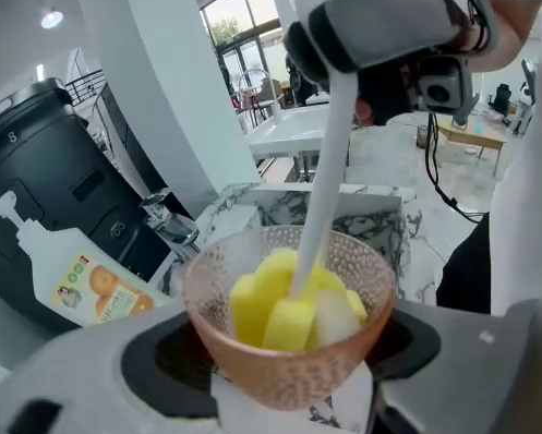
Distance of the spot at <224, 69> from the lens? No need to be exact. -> 116 centimetres
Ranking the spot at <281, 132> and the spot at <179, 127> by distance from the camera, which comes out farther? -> the spot at <281, 132>
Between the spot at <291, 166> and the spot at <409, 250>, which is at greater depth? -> the spot at <291, 166>
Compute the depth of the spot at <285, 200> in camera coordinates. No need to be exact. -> 39 centimetres
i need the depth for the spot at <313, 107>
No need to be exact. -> 106 centimetres
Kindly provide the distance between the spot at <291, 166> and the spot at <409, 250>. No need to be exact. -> 146 centimetres
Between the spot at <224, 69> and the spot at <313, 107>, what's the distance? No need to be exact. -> 90 centimetres
